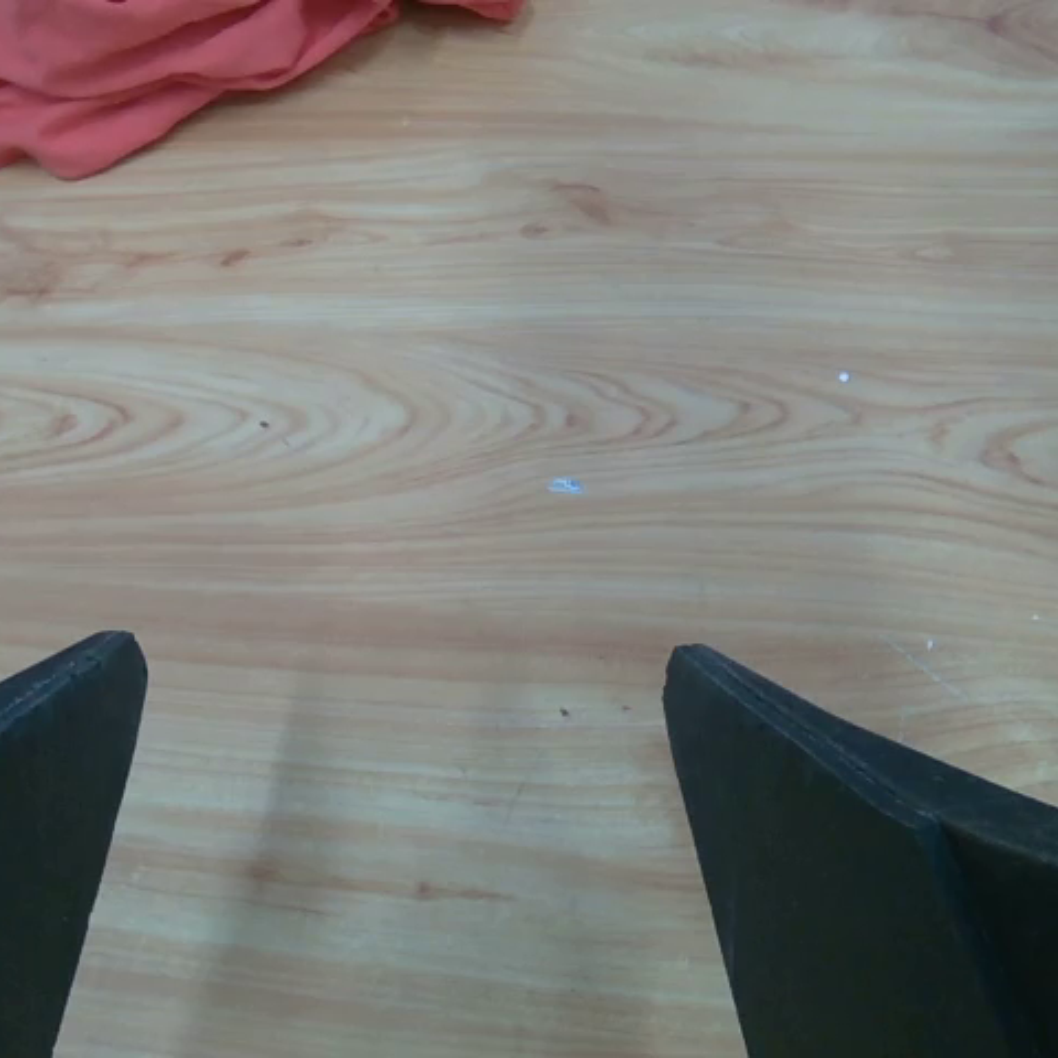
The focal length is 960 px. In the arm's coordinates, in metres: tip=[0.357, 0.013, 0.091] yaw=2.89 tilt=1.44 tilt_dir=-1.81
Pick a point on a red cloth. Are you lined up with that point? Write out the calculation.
Red cloth: at (62, 82)
Spot straight below the gripper: (437, 805)
Gap right in the image ≈ -0.118 m
Gap up in the image ≈ 0.228 m
Image right, in the arm's axes = (cos(yaw), sin(yaw)) = (cos(2.89), sin(2.89)) = (-0.969, 0.249)
Image up, in the arm's axes = (-sin(yaw), cos(yaw)) = (-0.249, -0.969)
Move = gap right · image right + gap up · image up = -0.118 · (-0.969, 0.249) + 0.228 · (-0.249, -0.969) = (0.058, -0.250) m
Target = tip + move = (0.357, 0.013) + (0.058, -0.250) = (0.415, -0.237) m
Length of the move = √(0.058² + (-0.250)²) = 0.257 m
Lined up (within 0.02 m)? 0.257 ≥ 0.02, so no
